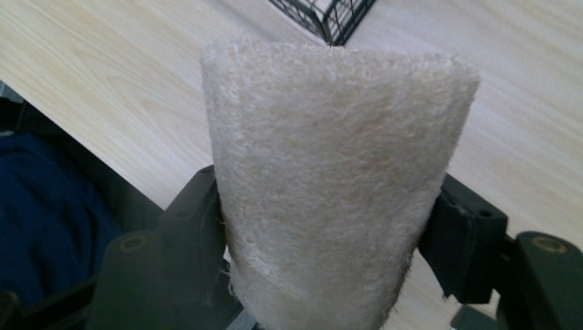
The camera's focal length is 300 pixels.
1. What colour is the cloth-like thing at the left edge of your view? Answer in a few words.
Dark navy blue.
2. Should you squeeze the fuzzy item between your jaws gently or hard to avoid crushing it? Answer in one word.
Gently
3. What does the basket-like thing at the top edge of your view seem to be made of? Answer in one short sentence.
It seems to be made of thin metal wire.
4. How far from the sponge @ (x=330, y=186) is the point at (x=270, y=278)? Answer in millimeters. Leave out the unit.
32
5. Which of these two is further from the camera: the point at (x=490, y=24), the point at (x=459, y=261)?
point at (x=490, y=24)
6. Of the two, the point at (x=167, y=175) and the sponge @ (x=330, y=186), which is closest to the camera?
sponge @ (x=330, y=186)
